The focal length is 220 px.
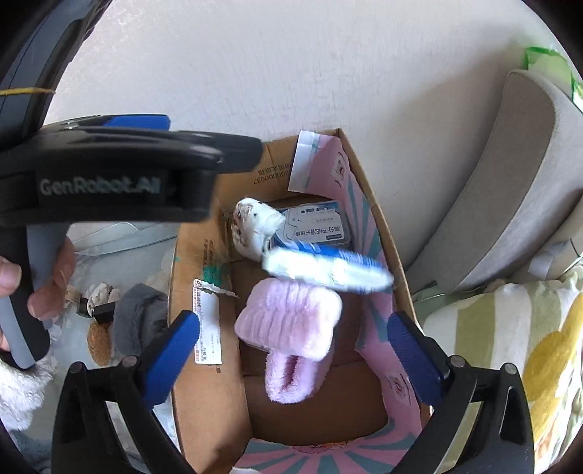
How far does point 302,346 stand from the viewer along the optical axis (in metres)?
0.143

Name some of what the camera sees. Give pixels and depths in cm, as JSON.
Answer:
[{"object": "cardboard box", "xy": [204, 369], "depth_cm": 15.0}, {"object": "white label", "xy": [317, 222], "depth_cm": 23.9}, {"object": "blue wipes pack", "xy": [328, 266], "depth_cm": 14.4}]

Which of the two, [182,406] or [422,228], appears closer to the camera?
[182,406]

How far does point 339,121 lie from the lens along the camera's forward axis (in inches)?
8.36

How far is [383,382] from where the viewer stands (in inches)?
6.43

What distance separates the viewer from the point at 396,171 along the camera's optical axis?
0.269 meters

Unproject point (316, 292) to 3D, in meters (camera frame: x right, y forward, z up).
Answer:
(0.017, 0.147, -0.031)

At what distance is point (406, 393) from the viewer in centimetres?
12.0

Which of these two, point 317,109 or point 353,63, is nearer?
point 353,63

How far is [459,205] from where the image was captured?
11.36 inches

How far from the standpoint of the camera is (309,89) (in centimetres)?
18.0

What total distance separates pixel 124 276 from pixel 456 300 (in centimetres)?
61.0

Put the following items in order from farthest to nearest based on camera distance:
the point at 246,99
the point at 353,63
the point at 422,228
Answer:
the point at 422,228, the point at 246,99, the point at 353,63

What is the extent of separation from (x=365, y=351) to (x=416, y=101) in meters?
0.258

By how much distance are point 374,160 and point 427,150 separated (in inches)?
3.03

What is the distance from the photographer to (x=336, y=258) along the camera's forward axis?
0.476 ft

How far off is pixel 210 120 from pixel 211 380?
25.4 cm

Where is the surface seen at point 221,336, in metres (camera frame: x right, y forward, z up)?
(-0.064, 0.188, -0.083)
